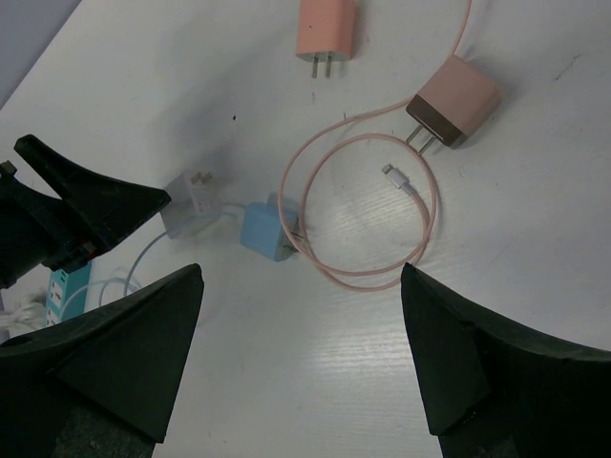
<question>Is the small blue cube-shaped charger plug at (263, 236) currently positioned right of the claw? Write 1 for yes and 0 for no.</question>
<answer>0</answer>
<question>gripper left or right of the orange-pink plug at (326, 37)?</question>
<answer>left</answer>
